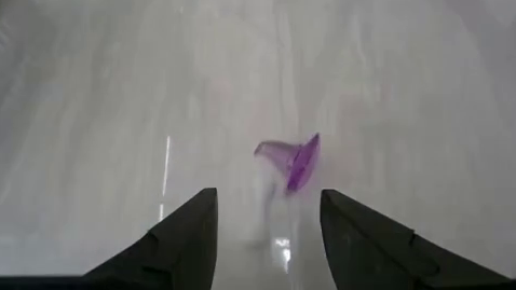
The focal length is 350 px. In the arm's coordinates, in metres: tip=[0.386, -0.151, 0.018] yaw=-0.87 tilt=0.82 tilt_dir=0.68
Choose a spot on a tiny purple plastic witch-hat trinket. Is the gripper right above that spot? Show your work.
Tiny purple plastic witch-hat trinket: at (292, 162)
Spot straight below the gripper: (265, 219)
Error right in the image ≈ 0.011 m
Error up in the image ≈ 0.022 m
Image right, in the arm's axes = (cos(yaw), sin(yaw)) = (cos(-0.87), sin(-0.87)) = (0.645, -0.764)
Image up, in the arm's axes = (-sin(yaw), cos(yaw)) = (0.764, 0.645)
Move = error right × image right + error up × image up = 0.011 × (0.645, -0.764) + 0.022 × (0.764, 0.645) = (0.024, 0.006) m
Target = tip + move = (0.386, -0.151) + (0.024, 0.006) = (0.410, -0.145) m
Distance to move = √(0.024² + 0.006²) = 0.025 m
Lined up (within 0.02 m)? 0.025 ≥ 0.02, so no
